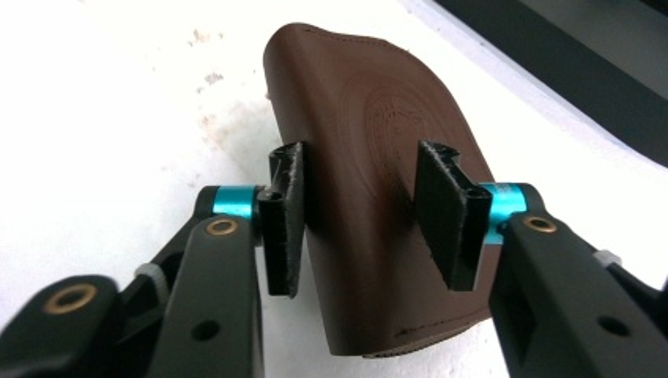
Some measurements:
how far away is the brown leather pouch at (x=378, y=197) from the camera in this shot 106 millimeters
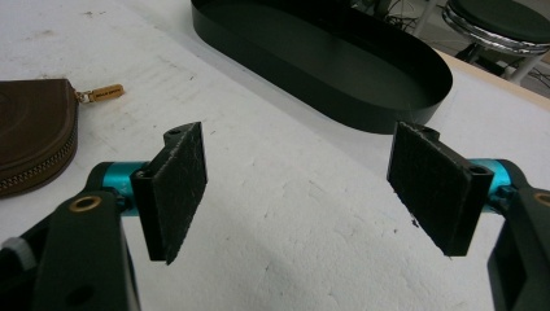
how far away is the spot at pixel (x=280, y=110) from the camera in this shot 246 millimeters
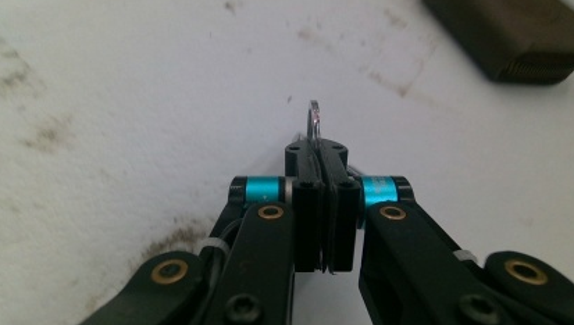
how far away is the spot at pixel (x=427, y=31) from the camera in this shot 216 millimeters
